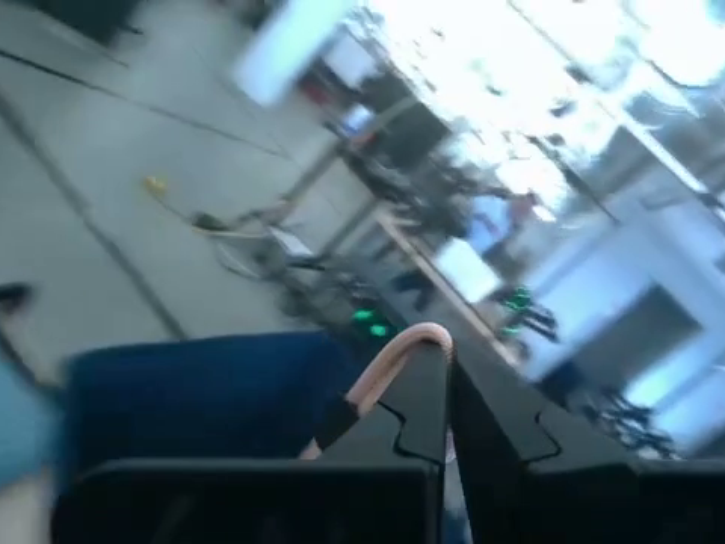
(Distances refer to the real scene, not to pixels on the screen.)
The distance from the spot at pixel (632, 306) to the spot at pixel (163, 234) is 112.6 inches.
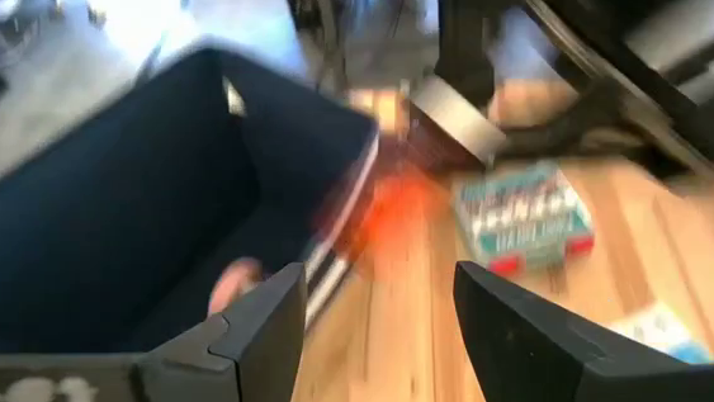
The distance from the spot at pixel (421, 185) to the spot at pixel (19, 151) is 112.7 inches.
